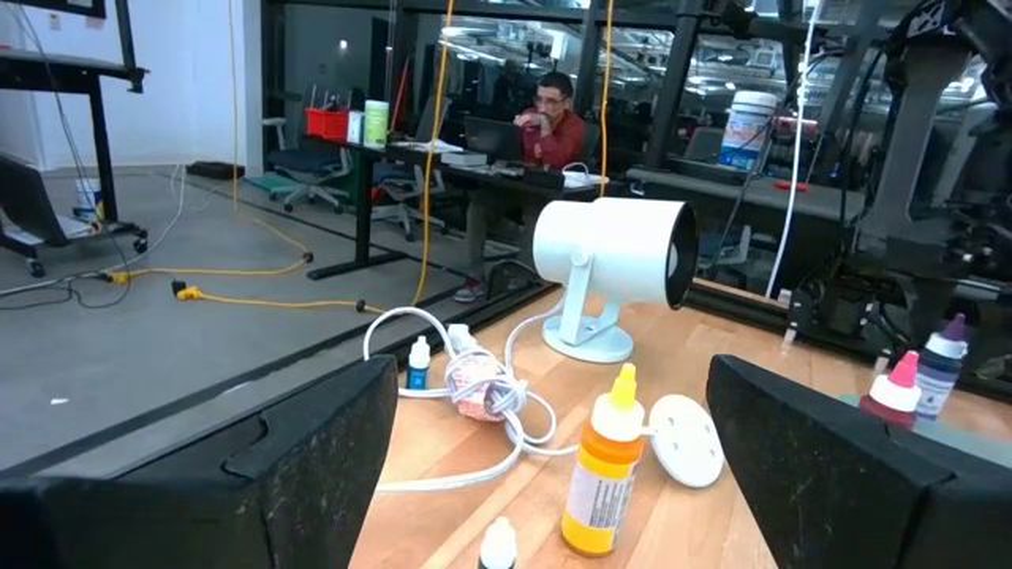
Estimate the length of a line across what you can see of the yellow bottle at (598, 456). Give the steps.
Actual span: about 3.2 cm
Edge pixels: (578, 451), (635, 467)
Span in the image = sqrt((635 - 578)^2 + (467 - 451)^2) = 59 px
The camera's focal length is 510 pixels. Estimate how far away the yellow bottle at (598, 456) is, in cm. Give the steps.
Depth = focal length * actual span / span in the image = 510 * 3.2 / 59 = 27.7 cm
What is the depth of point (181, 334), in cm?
217.8
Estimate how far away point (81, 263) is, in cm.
266.9
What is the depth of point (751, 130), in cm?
133.8
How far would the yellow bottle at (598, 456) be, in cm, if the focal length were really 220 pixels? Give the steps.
Depth = focal length * actual span / span in the image = 220 * 3.2 / 59 = 11.9 cm
